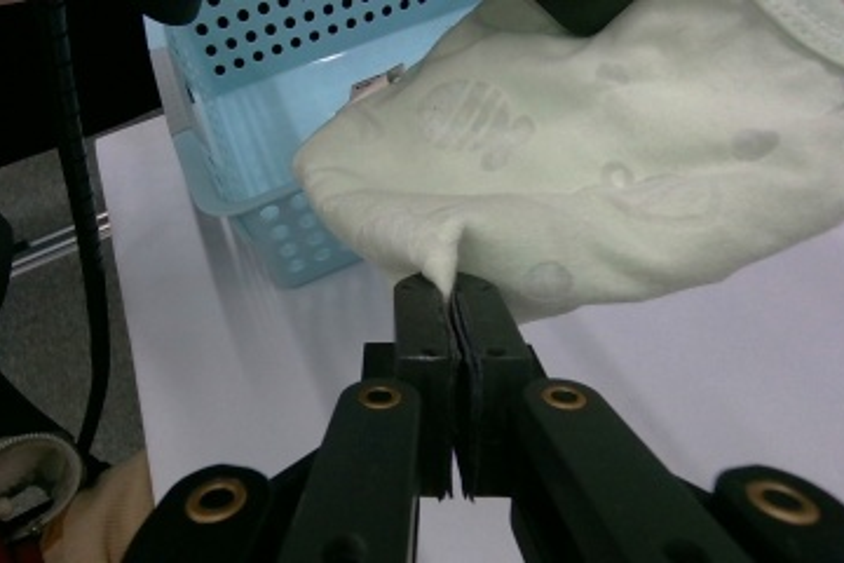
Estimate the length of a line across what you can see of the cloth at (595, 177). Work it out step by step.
Real span ≈ 5.7 cm
Edges: (595, 36), (595, 303)
Apparent span = 303 - 36 = 267 px
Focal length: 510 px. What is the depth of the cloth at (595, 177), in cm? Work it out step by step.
Distance from the camera = focal length · real span / apparent span = 510 · 5.7 / 267 = 10.9 cm
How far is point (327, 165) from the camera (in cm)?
14.9
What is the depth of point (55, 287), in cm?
115.7
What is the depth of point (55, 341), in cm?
107.9
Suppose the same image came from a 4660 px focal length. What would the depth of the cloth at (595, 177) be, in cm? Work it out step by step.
Distance from the camera = focal length · real span / apparent span = 4660 · 5.7 / 267 = 99.5 cm
